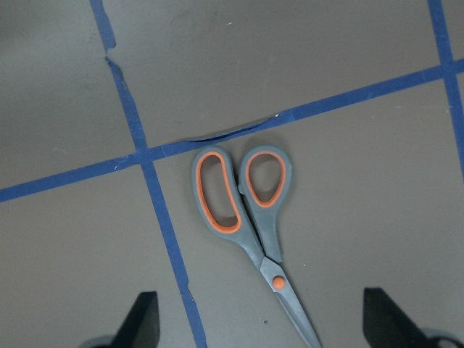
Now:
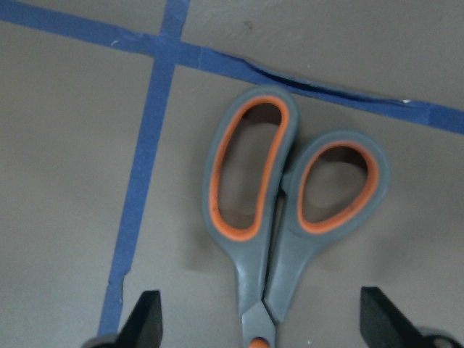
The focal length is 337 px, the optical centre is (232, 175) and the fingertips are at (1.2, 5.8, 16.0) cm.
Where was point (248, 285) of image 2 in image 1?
[253, 252]
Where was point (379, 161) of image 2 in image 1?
[279, 153]
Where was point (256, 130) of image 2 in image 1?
[211, 172]
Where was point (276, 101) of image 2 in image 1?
[212, 153]
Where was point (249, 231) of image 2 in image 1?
[237, 224]
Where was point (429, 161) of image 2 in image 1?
[306, 137]
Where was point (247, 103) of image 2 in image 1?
[199, 161]
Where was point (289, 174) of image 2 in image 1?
[240, 184]
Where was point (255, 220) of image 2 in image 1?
[237, 216]
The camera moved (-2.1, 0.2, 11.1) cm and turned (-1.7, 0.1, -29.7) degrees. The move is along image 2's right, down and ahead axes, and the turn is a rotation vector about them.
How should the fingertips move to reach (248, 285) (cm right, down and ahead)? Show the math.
Same point in image 1: (253, 252)
Lens distortion: small
Corrected for the turn = (253, 252) rotated by (1.7, -0.1, 29.7) degrees = (214, 242)
Shift in y = 242 − 285 = -43 px
Pixels from centre = 242 − 175 = 67 px
Depth = (focal length × move down − pixels from centre × move ahead) ÷ shift = (337 × 0.2 − 67 × 11.1) ÷ (-43) = (67.4 − 743.7) ÷ (-43) = -676.3 ÷ (-43) = 15.7 cm
Right of the camera = (x − centre x) × depth ÷ focal length = (248 − 232) × 15.7 ÷ 337 = 0.7 cm
Down from the camera = (y − centre y) × depth ÷ focal length = (285 − 175) × 15.7 ÷ 337 = 5.1 cm
From the fingertips = (right, down, depth) − fingertips = (0.7, 5.1, 15.7) − (1.2, 5.8, 16.0) = (-0.5, -0.7, -0.3) cm
Between the fingers? yes
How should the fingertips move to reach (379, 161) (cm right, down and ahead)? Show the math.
Same point in image 1: (279, 153)
Lens distortion: small
Corrected for the turn = (279, 153) rotated by (1.7, -0.1, 29.7) degrees = (286, 169)
Shift in x = 286 − 379 = -93 px
Pixels from centre = 286 − 232 = 54 px
Depth = (focal length × move right − pixels from centre × move ahead) ÷ shift = (337 × (-2.1) − 54 × 11.1) ÷ (-93) = (-707.7 − 599.4) ÷ (-93) = -1307.1 ÷ (-93) = 14.1 cm
Right of the camera = (x − centre x) × depth ÷ focal length = (379 − 232) × 14.1 ÷ 337 = 6.2 cm
Down from the camera = (y − centre y) × depth ÷ focal length = (161 − 175) × 14.1 ÷ 337 = -0.6 cm
From the fingertips = (right, down, depth) − fingertips = (6.2, -0.6, 14.1) − (1.2, 5.8, 16.0) = (5.0, -6.4, -1.9) cm
Between the fingers? no
